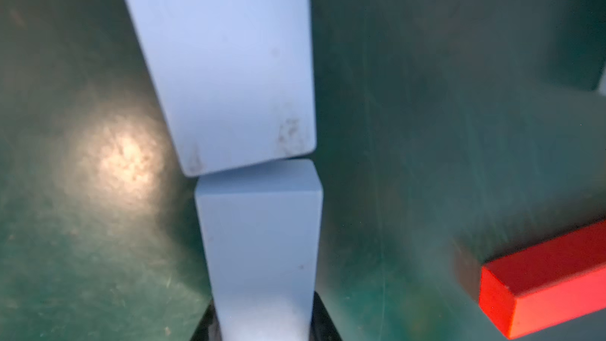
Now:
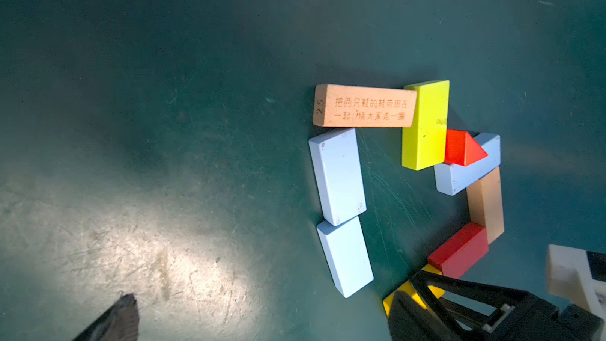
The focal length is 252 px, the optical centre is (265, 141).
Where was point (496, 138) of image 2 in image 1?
out of view
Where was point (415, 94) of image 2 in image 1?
out of view
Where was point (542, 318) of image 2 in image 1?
moved
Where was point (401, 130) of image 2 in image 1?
out of view
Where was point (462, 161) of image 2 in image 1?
out of view
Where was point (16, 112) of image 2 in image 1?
out of view
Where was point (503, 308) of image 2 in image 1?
moved
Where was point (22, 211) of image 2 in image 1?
out of view
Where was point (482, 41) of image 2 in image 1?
out of view
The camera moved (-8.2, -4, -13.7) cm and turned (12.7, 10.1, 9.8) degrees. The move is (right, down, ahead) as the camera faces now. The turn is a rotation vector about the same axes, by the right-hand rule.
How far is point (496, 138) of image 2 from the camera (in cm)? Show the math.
Same point in image 1: out of view, so can't triangulate
Estimated depth ~ 21.6 cm
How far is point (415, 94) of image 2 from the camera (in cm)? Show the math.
Same point in image 1: out of view, so can't triangulate
Estimated depth ~ 17.6 cm
